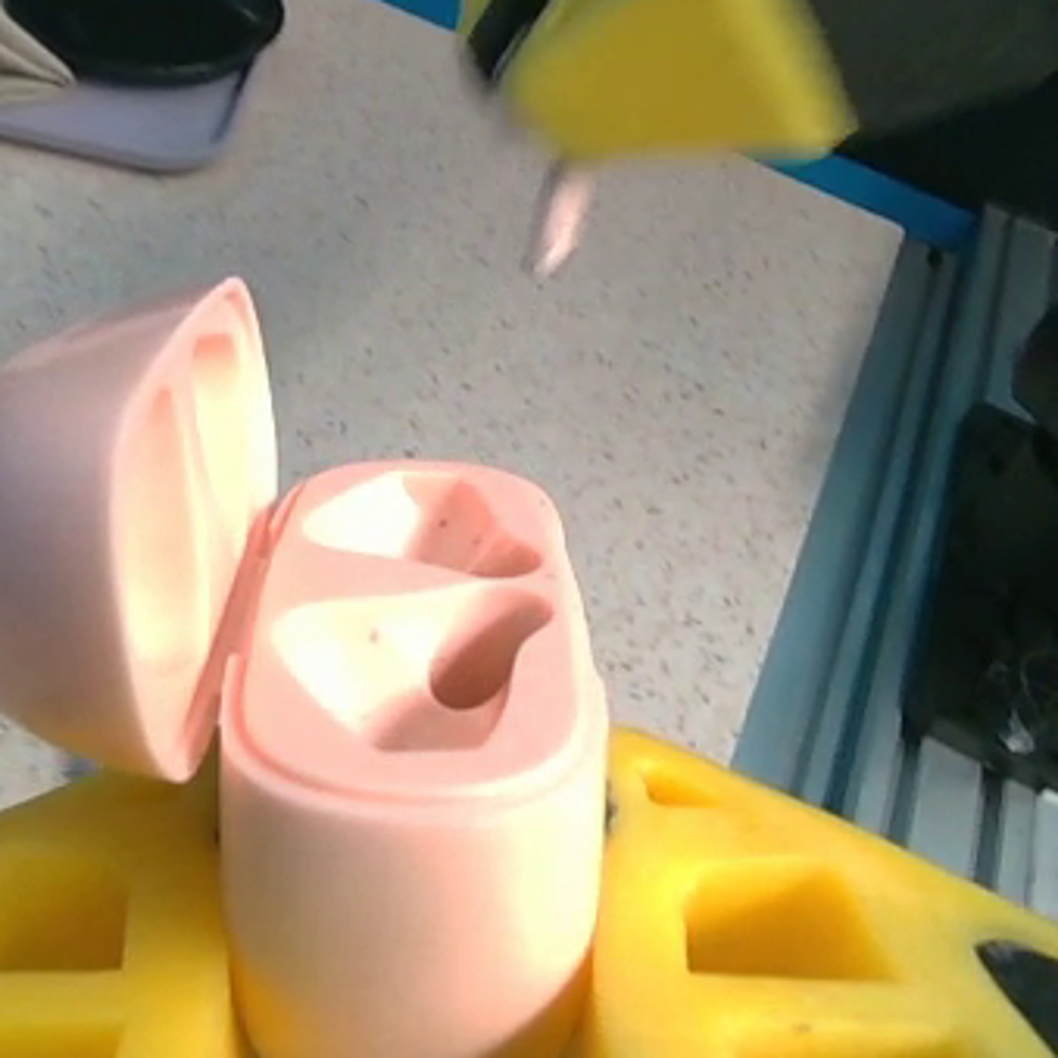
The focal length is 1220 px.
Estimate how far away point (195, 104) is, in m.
0.632
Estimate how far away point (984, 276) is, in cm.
67.1
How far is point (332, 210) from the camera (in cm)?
59.2
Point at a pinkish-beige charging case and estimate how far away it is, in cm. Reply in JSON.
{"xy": [404, 831], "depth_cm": 5.3}
